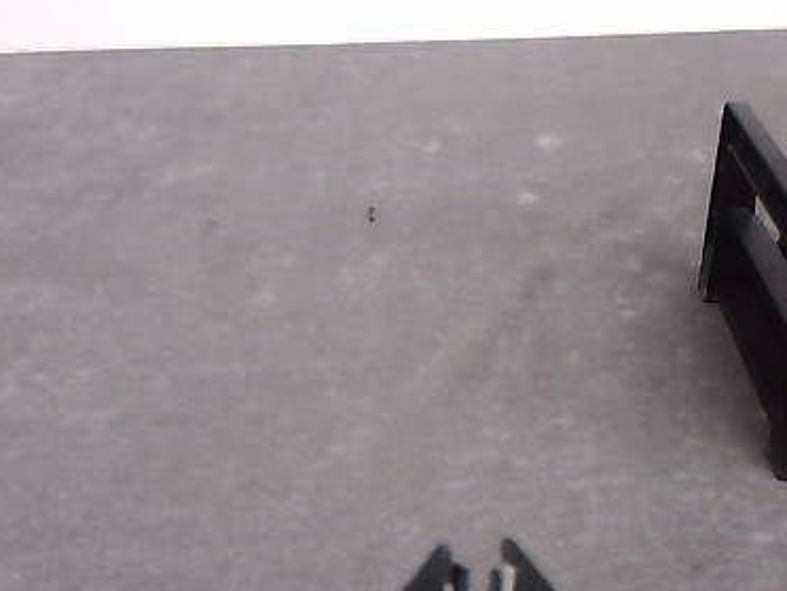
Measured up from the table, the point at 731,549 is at 0 mm.
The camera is 204 mm above the table.
